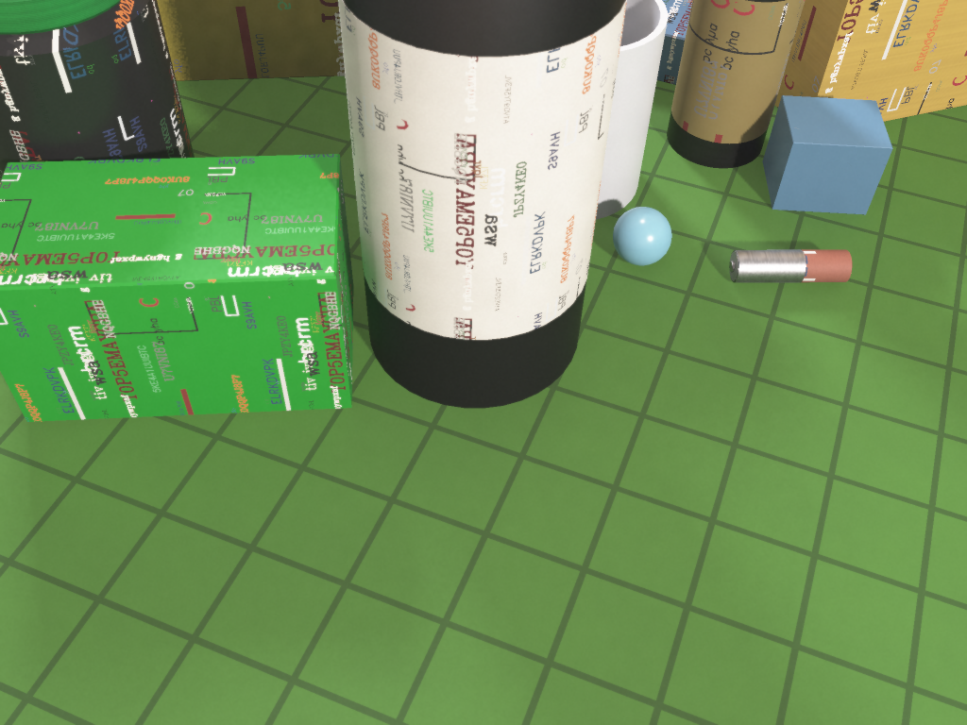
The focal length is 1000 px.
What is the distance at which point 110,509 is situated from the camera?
0.36m

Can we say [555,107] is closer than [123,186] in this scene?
Yes

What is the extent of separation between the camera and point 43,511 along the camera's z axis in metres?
0.35

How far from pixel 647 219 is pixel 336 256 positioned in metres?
0.15

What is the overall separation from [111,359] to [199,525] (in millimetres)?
67

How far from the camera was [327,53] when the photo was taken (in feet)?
1.72

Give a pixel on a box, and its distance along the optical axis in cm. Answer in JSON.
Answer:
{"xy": [175, 286], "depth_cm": 33.2}

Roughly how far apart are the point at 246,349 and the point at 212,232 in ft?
0.14

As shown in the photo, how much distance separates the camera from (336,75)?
53.6 centimetres

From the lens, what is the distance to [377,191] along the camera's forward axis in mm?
328

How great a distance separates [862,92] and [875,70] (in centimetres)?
1.2

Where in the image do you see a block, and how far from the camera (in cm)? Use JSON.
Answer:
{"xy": [825, 155], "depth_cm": 44.8}

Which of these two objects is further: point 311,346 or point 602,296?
point 602,296

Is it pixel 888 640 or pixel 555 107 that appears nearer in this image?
pixel 555 107

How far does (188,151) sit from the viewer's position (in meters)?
0.42

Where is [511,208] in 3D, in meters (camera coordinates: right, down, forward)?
(0.009, -0.049, 0.315)

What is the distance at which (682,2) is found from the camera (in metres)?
0.54

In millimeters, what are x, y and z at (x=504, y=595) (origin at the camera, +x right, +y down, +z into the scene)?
(7, 79, 337)

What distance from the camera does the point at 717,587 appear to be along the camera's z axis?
1.120 ft
